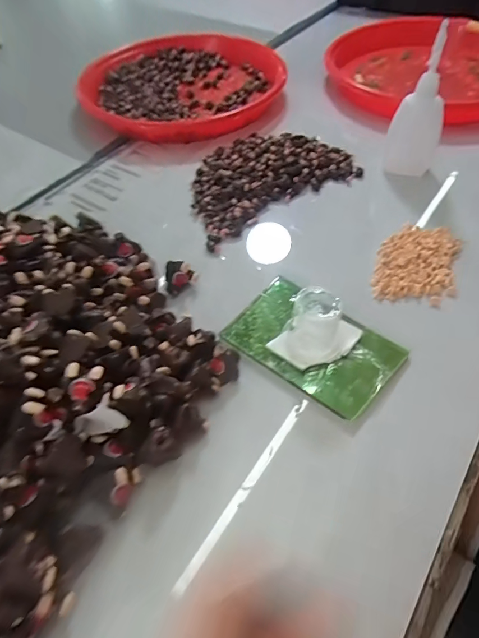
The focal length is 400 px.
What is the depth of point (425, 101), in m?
0.328
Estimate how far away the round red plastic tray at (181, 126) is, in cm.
47.3
